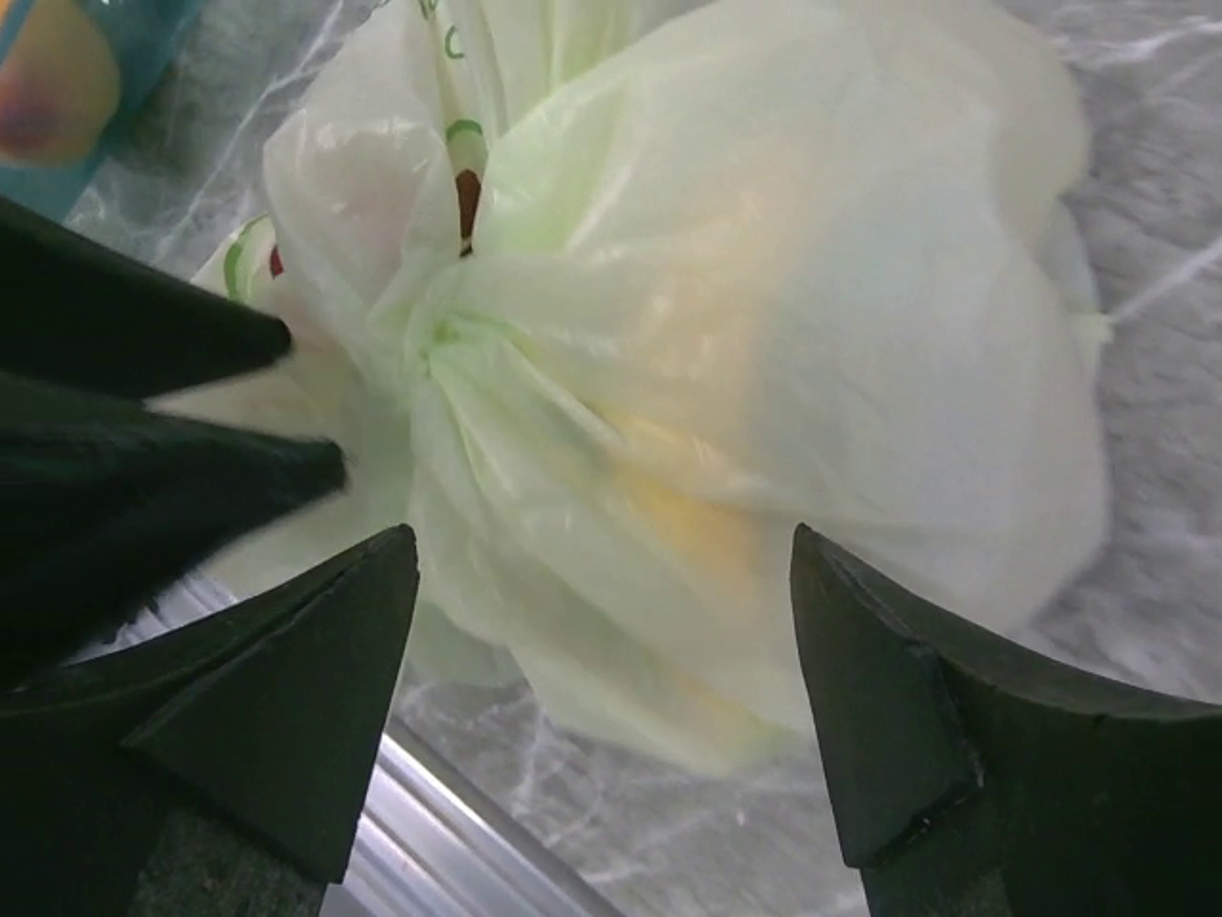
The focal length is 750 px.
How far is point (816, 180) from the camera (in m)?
0.136
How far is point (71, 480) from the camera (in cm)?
12.7
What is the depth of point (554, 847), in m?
0.322
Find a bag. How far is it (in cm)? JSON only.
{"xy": [757, 300], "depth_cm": 13.8}
